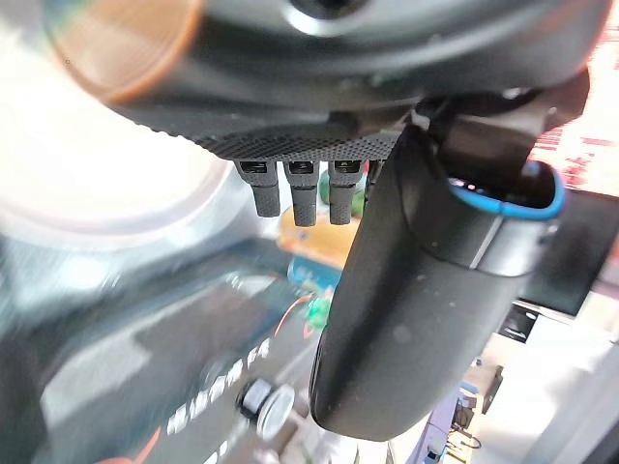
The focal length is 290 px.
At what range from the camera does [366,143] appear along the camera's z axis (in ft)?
0.267

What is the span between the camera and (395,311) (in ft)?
0.200

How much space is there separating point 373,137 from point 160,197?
0.220 m

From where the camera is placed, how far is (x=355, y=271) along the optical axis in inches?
2.79

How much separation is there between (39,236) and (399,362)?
0.227 metres

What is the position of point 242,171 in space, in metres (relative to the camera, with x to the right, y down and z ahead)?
(-0.035, -0.033, 0.130)

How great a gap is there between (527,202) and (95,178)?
243 millimetres

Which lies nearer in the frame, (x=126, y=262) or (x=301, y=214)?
(x=301, y=214)

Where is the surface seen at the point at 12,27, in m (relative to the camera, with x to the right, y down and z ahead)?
(-0.156, -0.111, 0.140)

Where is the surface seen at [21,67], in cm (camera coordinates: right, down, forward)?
(-15.8, -9.5, 15.0)

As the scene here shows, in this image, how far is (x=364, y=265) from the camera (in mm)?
66

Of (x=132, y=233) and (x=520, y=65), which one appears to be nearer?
(x=520, y=65)

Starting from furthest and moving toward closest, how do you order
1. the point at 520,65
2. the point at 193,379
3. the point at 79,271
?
1. the point at 193,379
2. the point at 79,271
3. the point at 520,65

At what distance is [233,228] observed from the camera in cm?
34.6

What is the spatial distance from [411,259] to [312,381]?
7.0 centimetres

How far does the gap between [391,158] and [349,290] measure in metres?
0.033

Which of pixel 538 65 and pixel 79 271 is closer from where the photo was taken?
pixel 538 65

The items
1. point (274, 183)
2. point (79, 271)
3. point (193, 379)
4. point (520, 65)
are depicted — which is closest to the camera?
point (520, 65)

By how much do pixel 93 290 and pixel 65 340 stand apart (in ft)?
0.140

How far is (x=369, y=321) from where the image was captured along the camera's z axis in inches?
2.58

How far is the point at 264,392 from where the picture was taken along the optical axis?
45.9 centimetres

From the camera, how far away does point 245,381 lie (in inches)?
18.98

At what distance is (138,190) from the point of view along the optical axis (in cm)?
22.5
